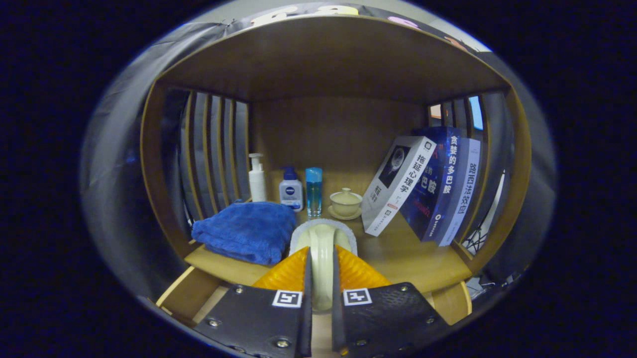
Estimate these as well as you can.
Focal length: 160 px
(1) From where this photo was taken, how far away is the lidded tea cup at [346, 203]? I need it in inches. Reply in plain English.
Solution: 14.5 in.
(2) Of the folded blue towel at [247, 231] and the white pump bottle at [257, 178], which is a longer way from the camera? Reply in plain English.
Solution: It would be the white pump bottle.
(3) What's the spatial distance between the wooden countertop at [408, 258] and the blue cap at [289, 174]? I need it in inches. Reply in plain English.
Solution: Approximately 13.6 in.
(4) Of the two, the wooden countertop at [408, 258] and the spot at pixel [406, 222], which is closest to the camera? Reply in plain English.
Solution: Closer: the wooden countertop at [408, 258]
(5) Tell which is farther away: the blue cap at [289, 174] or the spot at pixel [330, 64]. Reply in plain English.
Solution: The blue cap at [289, 174] is deeper.
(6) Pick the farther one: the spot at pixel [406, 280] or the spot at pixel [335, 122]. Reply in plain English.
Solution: I think the spot at pixel [335, 122].
